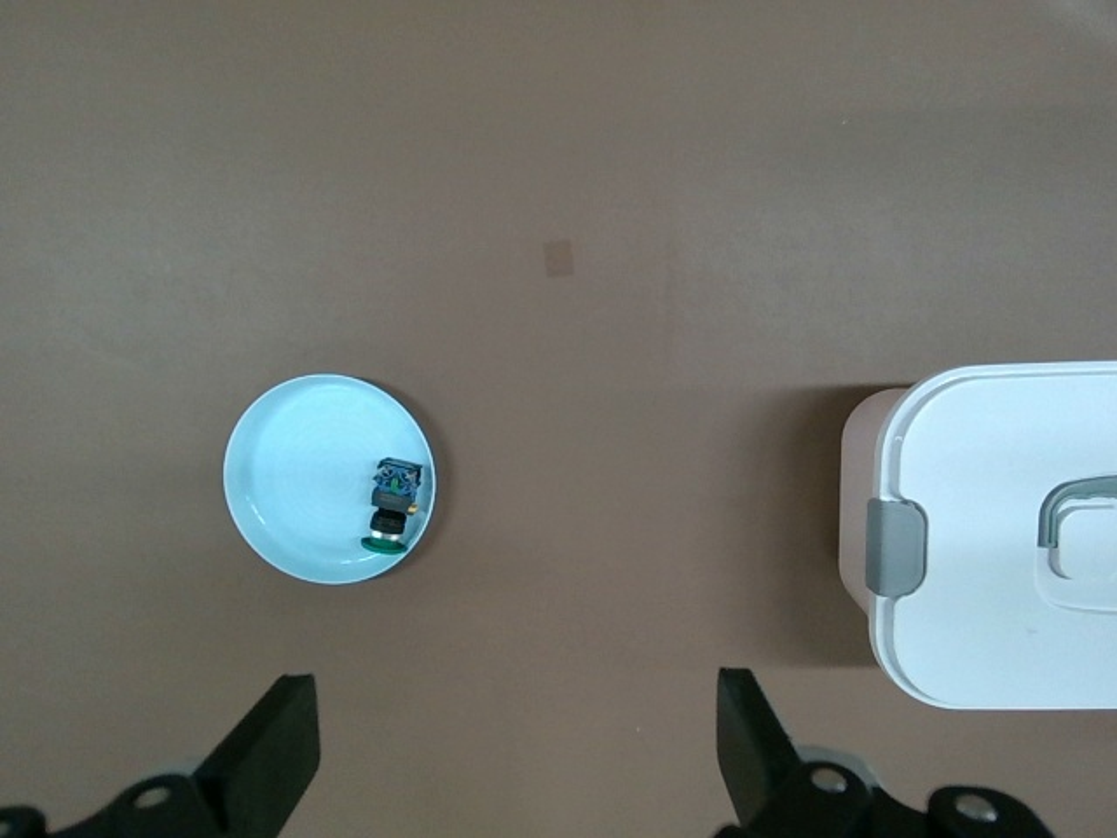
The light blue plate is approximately 19 centimeters in width.
